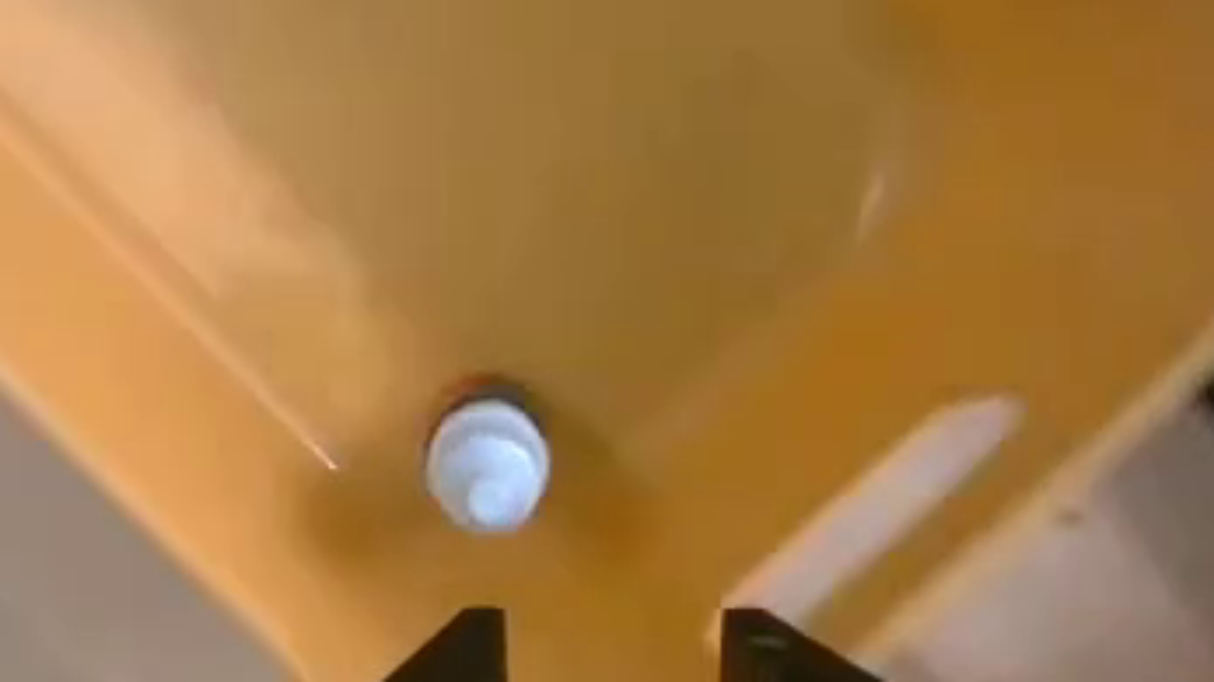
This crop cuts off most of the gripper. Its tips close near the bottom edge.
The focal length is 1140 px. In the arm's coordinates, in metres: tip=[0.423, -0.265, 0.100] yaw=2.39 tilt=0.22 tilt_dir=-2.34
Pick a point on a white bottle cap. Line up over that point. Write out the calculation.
White bottle cap: at (484, 452)
Spot straight below the gripper: (573, 490)
Gap right in the picture ≈ -0.015 m
Gap up in the picture ≈ 0.009 m
Picture right, in the arm's axes = (cos(yaw), sin(yaw)) = (cos(2.39), sin(2.39)) = (-0.731, 0.683)
Picture up, in the arm's axes = (-sin(yaw), cos(yaw)) = (-0.683, -0.731)
Move = gap right * picture right + gap up * picture up = -0.015 * (-0.731, 0.683) + 0.009 * (-0.683, -0.731) = (0.005, -0.017) m
Target = tip + move = (0.423, -0.265) + (0.005, -0.017) = (0.428, -0.282) m
Distance to move = sqrt(0.005^2 + (-0.017)^2) = 0.018 m
Lined up before moving (within 0.02 m)? 0.018 < 0.02, so yes
